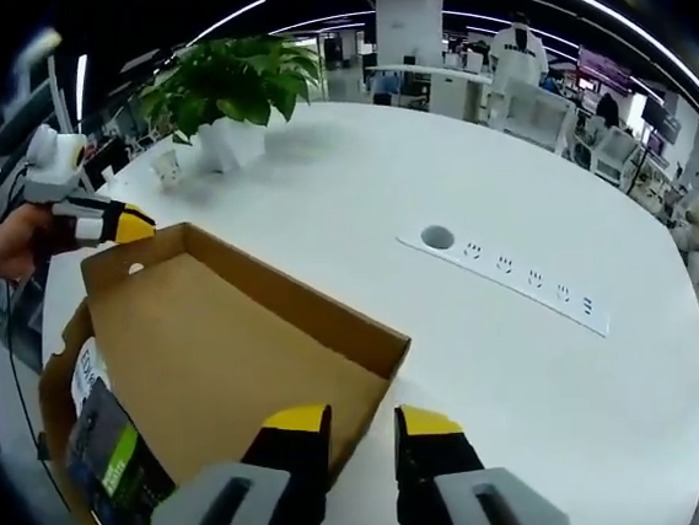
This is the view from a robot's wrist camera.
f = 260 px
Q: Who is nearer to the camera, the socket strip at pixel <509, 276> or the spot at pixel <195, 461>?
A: When the socket strip at pixel <509, 276> and the spot at pixel <195, 461> are compared by distance to the camera, the closer is the spot at pixel <195, 461>.
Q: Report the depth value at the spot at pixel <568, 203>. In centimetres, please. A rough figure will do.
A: The distance between the lens and the spot at pixel <568, 203> is 36 centimetres.
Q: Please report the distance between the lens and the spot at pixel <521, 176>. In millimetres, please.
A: The estimated depth of the spot at pixel <521, 176> from the camera is 417 millimetres.
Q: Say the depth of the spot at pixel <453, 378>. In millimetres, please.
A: The spot at pixel <453, 378> has a depth from the camera of 187 millimetres.
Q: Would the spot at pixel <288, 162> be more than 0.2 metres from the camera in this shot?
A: Yes.
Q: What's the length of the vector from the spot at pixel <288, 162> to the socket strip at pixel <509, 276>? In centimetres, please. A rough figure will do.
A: Straight-line distance, the spot at pixel <288, 162> to the socket strip at pixel <509, 276>: 44 centimetres.
